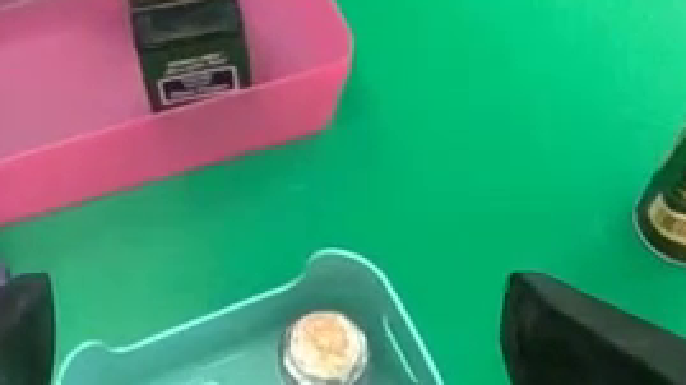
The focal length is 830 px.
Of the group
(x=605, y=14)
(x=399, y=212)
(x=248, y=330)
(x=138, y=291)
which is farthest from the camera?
(x=605, y=14)

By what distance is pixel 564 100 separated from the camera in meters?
0.506

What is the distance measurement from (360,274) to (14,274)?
195mm

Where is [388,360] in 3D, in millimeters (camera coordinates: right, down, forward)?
(20, 78, 394)

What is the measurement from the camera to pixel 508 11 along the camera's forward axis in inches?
21.30

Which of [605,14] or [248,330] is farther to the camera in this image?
[605,14]

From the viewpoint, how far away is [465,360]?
0.423 metres

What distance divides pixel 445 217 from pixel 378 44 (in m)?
0.128

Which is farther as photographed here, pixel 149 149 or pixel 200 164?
pixel 200 164

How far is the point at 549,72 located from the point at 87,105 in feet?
0.919

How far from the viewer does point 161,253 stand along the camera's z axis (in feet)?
1.465

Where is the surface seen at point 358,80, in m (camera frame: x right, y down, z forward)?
(0.008, -0.068, 0.510)

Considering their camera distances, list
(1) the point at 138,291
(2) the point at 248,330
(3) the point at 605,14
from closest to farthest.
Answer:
(2) the point at 248,330 < (1) the point at 138,291 < (3) the point at 605,14

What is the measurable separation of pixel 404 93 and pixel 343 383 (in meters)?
0.208

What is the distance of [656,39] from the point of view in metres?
0.530

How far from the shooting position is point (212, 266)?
44.3 cm

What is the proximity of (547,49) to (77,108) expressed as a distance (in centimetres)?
28.9

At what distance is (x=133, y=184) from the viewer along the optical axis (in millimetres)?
464

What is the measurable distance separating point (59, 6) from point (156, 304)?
0.762 ft

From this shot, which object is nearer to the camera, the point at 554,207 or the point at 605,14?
the point at 554,207

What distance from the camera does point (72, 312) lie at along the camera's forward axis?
16.78 inches

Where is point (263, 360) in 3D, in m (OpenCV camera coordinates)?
(-0.040, 0.083, 0.411)

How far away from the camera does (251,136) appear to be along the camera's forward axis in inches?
18.24
